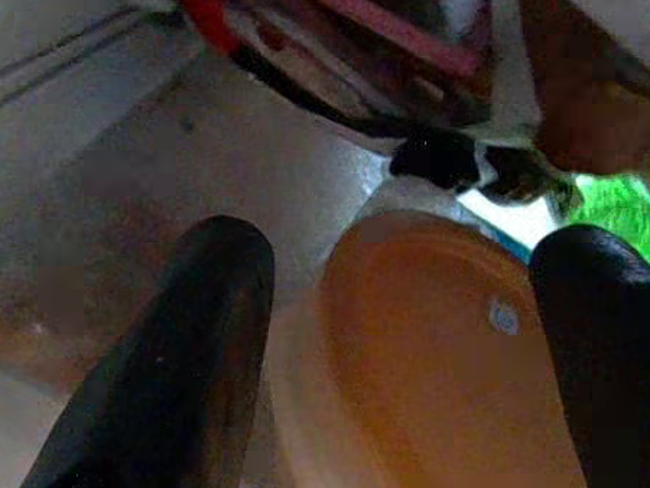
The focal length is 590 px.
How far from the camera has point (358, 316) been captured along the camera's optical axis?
0.543 ft

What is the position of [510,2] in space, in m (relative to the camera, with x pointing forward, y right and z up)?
(0.344, 0.114, 0.148)

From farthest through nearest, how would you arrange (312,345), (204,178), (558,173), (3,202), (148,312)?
(558,173), (204,178), (3,202), (312,345), (148,312)

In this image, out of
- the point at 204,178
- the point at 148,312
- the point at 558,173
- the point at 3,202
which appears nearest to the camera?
the point at 148,312

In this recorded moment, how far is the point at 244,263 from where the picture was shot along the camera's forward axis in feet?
0.289

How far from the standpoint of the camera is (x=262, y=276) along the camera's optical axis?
0.094 meters

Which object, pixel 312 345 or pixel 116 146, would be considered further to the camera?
pixel 116 146

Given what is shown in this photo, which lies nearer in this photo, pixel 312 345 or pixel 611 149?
pixel 312 345

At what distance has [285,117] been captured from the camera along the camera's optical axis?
0.318 metres

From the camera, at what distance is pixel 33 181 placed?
21.1 centimetres

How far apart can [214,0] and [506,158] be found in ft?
0.599

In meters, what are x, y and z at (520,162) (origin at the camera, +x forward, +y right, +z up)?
(0.344, 0.118, 0.049)

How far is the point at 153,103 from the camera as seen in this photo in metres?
0.269

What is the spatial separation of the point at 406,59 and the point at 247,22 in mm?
84

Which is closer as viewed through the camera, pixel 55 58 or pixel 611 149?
pixel 55 58

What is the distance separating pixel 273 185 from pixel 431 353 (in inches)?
5.46

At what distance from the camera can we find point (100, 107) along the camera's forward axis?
0.248 m

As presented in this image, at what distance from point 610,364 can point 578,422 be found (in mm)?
17

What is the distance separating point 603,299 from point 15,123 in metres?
0.209

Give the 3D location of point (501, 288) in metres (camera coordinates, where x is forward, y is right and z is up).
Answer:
(0.206, 0.063, -0.016)

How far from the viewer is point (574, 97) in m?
0.279

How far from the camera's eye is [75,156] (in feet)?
0.749

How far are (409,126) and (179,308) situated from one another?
0.256 metres
